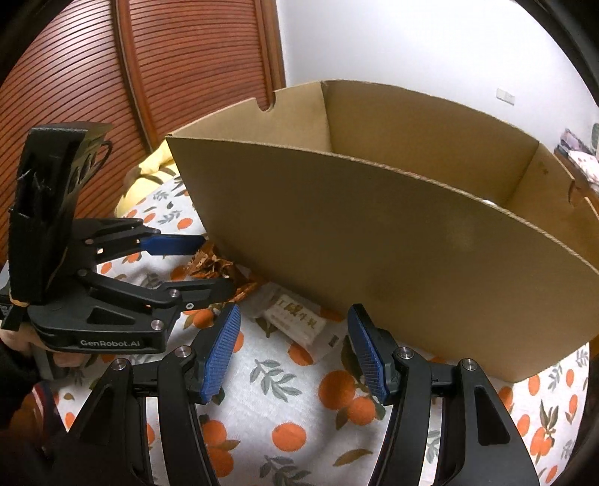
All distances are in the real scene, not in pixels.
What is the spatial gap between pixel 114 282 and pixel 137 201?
43.7cm

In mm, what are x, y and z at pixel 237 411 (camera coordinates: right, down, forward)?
(-37, 107, 118)

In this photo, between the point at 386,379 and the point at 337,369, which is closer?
the point at 386,379

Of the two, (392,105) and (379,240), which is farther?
(392,105)

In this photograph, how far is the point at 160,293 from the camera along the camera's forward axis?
0.12 m

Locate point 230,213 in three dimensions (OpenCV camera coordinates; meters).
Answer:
(-0.041, -0.022, 0.144)

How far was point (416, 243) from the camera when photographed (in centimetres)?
7.7

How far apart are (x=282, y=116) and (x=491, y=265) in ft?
0.75

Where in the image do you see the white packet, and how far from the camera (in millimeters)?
(300,322), 150 millimeters

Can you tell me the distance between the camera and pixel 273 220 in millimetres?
121

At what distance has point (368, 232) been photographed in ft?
0.29

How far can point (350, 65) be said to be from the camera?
4.665ft

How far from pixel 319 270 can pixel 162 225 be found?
228 millimetres

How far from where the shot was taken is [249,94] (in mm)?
907

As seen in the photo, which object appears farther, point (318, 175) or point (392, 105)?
point (392, 105)

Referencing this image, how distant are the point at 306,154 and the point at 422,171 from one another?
0.25 m

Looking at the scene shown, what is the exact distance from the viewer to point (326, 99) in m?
0.27

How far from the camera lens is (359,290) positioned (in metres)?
0.12
